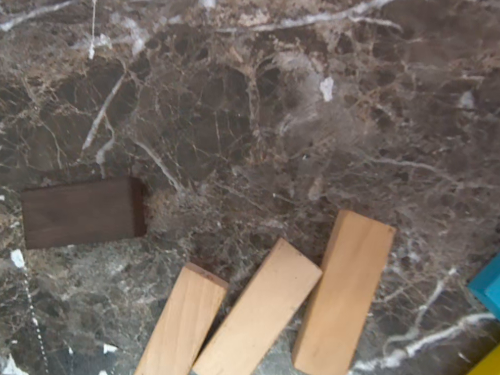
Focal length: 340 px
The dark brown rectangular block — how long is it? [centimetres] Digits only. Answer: 6.3
